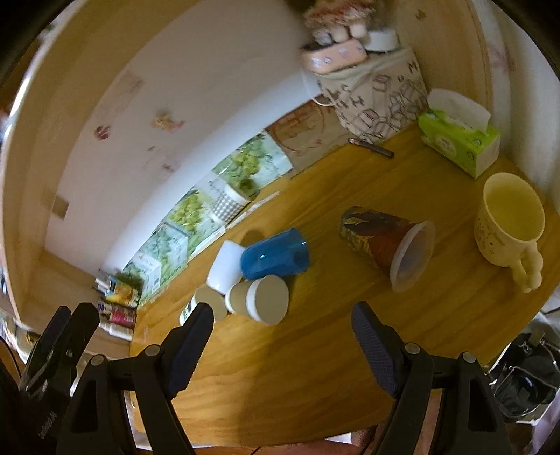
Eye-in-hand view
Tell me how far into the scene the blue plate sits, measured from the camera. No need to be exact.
I can't see the blue plate here.

